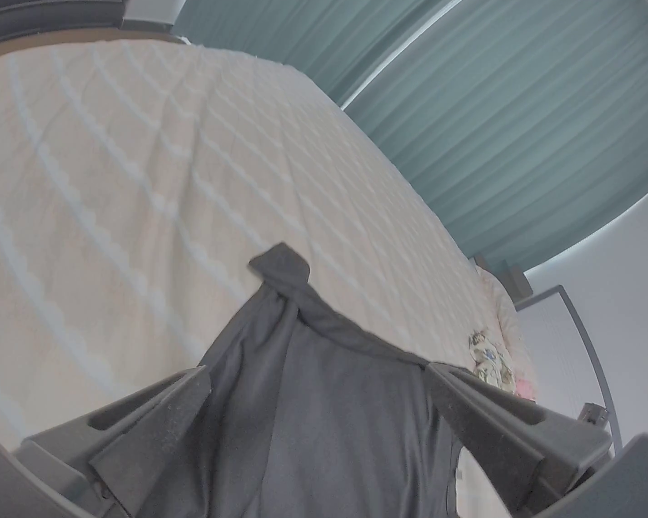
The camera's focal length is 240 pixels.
1. which is deeper the surface at 244,313 or the surface at 465,142
I'd go with the surface at 465,142.
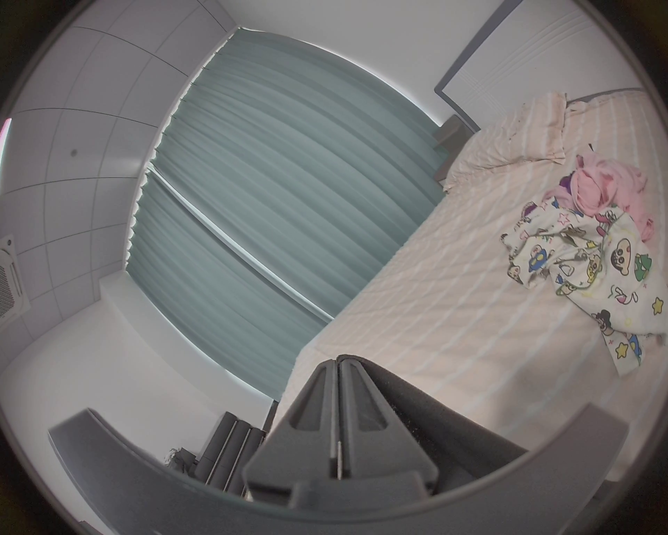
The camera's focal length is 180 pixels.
2. which is deeper the surface at 418,311 or the surface at 311,221
I'd go with the surface at 311,221.
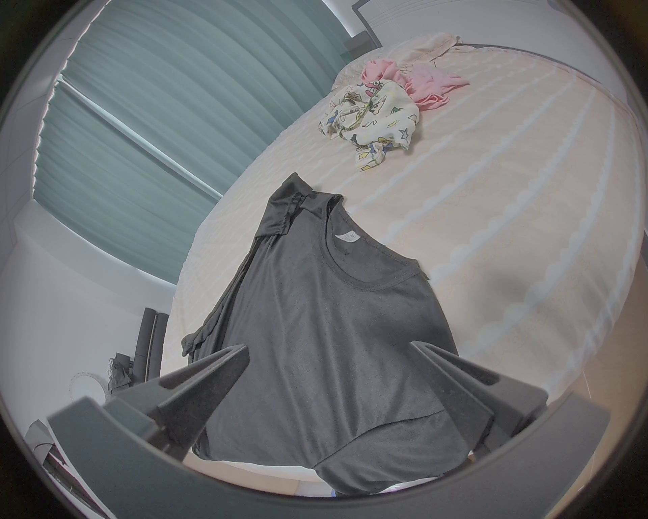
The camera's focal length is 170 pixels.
3. which is deeper the surface at 375,251 or the surface at 415,316
I'd go with the surface at 375,251.
